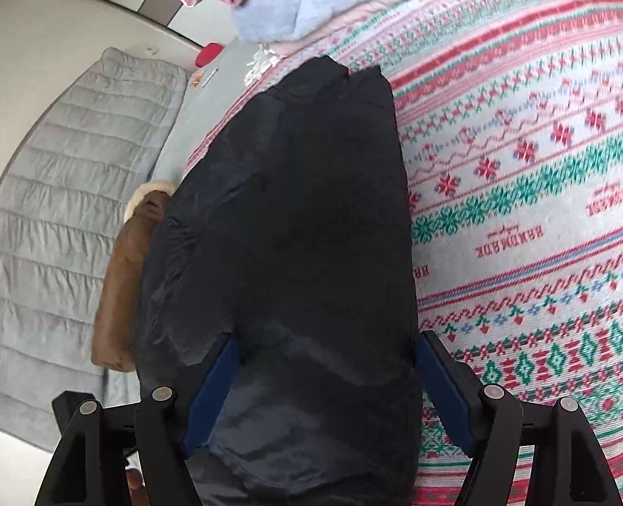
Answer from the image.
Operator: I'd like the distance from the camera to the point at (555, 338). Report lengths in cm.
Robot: 9.6 centimeters.
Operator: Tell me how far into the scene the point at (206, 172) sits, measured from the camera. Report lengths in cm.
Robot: 19.9 centimeters.
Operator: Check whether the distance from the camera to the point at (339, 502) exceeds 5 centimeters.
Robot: Yes.
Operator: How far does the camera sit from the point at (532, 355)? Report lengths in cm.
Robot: 10.2 centimeters.
